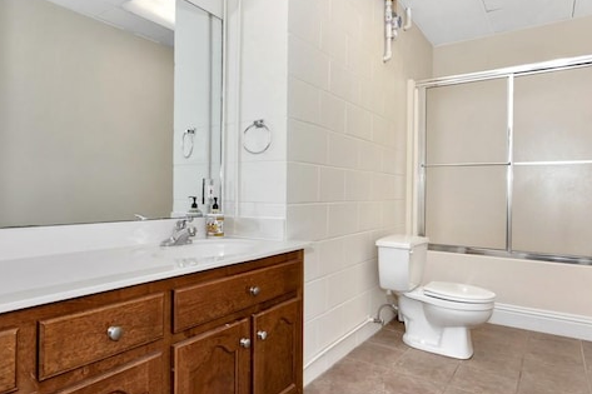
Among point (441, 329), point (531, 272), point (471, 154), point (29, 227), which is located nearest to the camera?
point (29, 227)

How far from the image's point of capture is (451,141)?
369 cm

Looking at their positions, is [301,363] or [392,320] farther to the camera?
[392,320]

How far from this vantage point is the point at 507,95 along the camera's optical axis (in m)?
3.14

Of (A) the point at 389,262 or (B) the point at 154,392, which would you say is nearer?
(B) the point at 154,392

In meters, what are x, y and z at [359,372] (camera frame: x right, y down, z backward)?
(0.36, 0.98, -2.18)

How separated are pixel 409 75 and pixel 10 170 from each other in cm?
297

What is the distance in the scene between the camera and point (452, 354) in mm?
2385

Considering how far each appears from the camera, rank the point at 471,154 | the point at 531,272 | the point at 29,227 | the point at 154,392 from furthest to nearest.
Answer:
the point at 471,154, the point at 531,272, the point at 29,227, the point at 154,392

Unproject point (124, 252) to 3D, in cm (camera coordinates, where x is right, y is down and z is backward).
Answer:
(-66, 21, -148)

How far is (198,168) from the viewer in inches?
75.5

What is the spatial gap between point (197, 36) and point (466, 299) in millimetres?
2083

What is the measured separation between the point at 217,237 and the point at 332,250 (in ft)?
2.26

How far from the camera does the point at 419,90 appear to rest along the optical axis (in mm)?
3293

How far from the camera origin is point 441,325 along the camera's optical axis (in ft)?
8.00

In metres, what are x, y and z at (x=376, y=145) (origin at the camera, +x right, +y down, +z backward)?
(0.57, -0.37, -2.73)

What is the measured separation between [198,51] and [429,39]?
2.73 meters

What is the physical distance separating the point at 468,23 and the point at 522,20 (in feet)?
1.46

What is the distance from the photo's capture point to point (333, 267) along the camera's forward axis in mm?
2230

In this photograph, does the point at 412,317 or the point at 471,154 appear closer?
the point at 412,317

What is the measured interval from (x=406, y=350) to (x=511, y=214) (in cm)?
152

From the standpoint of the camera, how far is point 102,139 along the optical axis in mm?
1542

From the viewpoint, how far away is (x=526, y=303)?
2924mm
